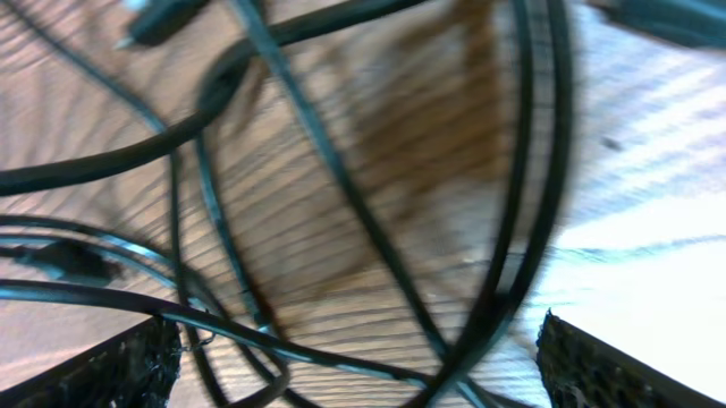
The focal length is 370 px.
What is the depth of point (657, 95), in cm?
9.3
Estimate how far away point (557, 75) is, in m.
0.097
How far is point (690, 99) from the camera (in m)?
0.091
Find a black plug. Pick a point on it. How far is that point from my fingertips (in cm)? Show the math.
Where the fingertips would meet: at (360, 335), depth ≈ 9.5 cm
Black plug: at (74, 265), depth ≈ 16.7 cm
Ahead = object depth - fingertip depth = 16.7 - 9.5 = 7.2 cm
Right of the fingertips ≈ -13.1 cm
Down from the fingertips ≈ -0.6 cm
Total distance = √(ahead² + right² + down²) = √(7.2² + (-13.1)² + (-0.6)²) = 15.0 cm
